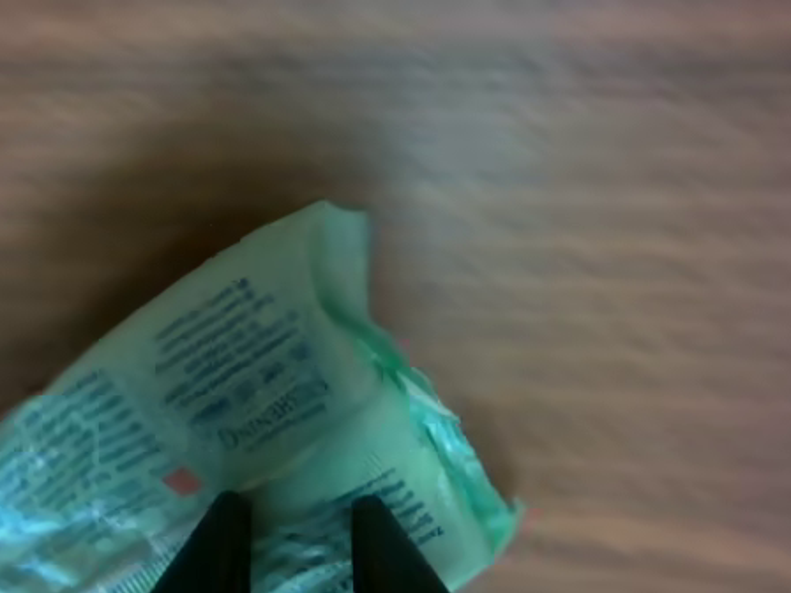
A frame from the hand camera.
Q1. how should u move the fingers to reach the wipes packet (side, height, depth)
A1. The wipes packet is 0.011 meters left, 0.023 meters up and 0.005 meters forward.

